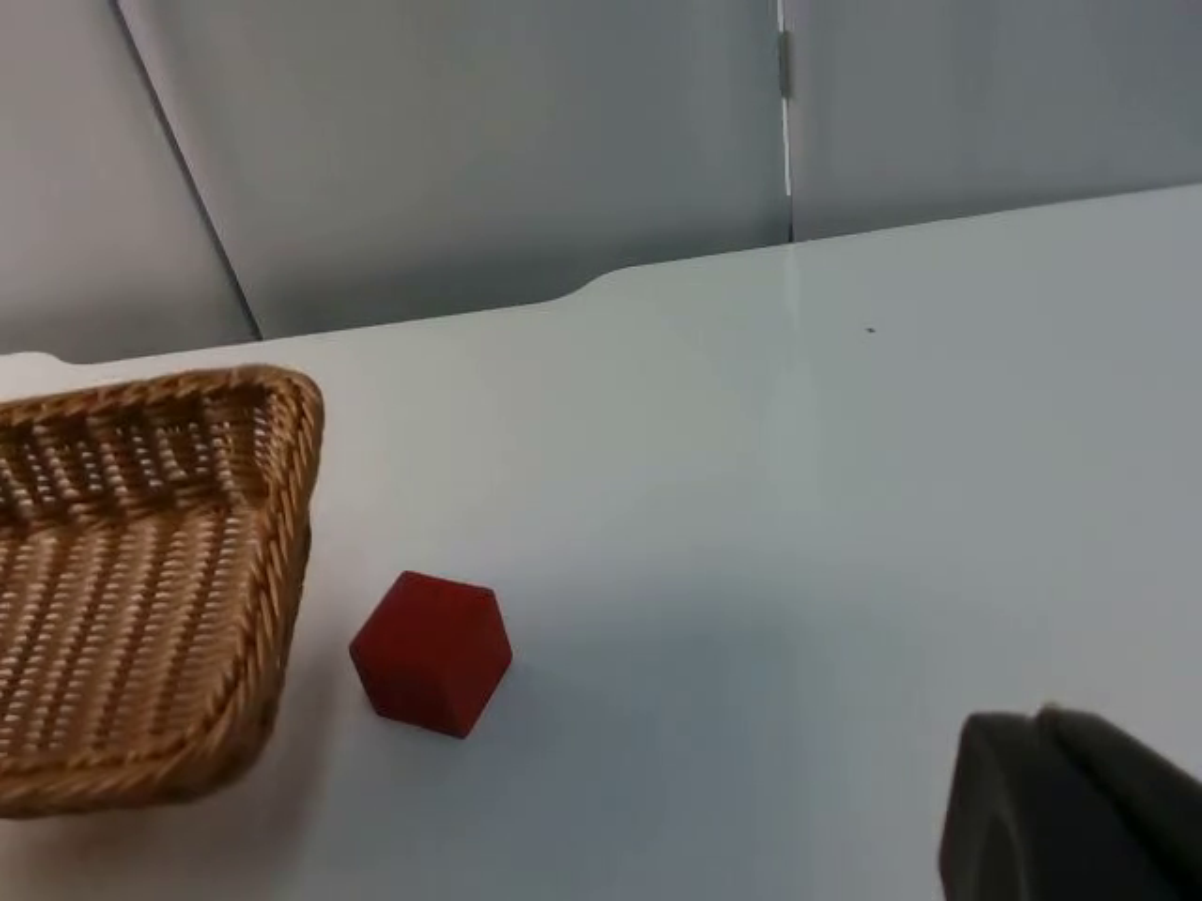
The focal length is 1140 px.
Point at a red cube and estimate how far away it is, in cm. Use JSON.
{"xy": [432, 656], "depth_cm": 48.8}
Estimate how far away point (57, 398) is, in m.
0.51
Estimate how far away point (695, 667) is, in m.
0.53
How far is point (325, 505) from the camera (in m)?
0.65
